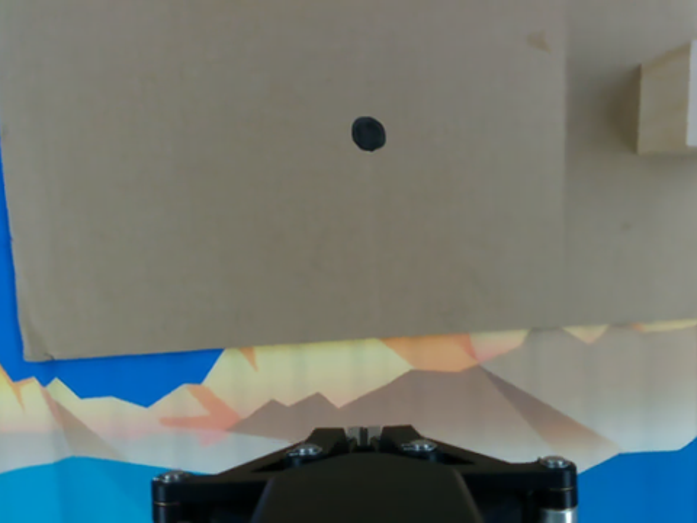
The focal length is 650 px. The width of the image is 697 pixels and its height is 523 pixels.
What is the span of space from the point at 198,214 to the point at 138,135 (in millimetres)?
61

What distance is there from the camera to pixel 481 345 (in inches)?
17.33

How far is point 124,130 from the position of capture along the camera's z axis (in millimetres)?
420

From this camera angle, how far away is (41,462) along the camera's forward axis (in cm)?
43.8

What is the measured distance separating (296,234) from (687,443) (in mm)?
306

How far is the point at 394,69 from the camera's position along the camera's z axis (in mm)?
420

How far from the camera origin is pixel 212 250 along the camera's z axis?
1.401ft

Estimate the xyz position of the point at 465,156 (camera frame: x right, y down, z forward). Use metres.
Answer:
(0.076, -0.068, 0.425)

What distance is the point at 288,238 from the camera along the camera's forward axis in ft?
1.40

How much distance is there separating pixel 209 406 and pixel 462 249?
0.20 meters

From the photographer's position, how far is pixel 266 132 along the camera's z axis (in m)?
0.42

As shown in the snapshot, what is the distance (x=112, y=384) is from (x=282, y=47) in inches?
9.60

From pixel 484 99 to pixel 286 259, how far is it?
16.4 centimetres

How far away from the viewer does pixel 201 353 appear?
0.43 m

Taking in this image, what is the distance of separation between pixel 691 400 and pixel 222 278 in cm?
33.0

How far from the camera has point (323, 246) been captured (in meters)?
0.43

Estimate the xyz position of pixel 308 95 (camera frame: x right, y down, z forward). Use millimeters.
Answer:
(-25, -106, 420)

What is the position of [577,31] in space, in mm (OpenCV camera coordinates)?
(147, -148, 421)
